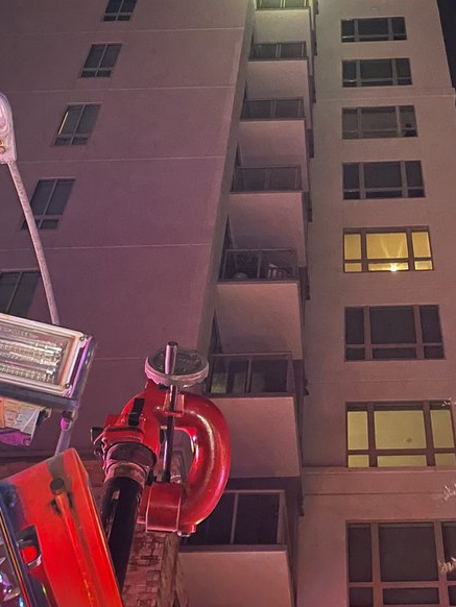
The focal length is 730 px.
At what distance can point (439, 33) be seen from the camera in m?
29.0

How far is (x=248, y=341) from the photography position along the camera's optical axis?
20.1 meters

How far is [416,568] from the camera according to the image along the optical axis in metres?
16.5

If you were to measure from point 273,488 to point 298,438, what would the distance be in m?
1.34

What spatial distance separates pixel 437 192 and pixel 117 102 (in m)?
10.9

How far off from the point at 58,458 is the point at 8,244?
14.6 m

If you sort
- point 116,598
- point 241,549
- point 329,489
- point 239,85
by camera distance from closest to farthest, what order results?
point 116,598, point 241,549, point 329,489, point 239,85

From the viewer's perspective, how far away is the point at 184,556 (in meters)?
14.7

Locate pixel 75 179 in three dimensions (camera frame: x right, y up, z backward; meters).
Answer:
(-3.75, 3.11, -18.56)

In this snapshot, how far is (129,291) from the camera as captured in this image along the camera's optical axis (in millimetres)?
15912

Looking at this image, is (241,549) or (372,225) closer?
(241,549)

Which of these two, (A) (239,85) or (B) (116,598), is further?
(A) (239,85)

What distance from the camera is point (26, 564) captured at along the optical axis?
2936mm

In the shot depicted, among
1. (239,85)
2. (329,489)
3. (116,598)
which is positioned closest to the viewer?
(116,598)

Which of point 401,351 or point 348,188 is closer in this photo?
point 401,351

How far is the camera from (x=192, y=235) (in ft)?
55.8

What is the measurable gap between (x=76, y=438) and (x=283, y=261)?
8714 mm

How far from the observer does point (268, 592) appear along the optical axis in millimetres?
14926

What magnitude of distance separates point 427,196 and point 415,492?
34.1ft

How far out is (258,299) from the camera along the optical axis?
19102 mm

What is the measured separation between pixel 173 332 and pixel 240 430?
3.07 meters

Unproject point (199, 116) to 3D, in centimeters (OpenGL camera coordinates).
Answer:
(-78, 509, -1963)

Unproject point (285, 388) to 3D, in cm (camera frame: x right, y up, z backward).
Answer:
(134, -187, -1709)
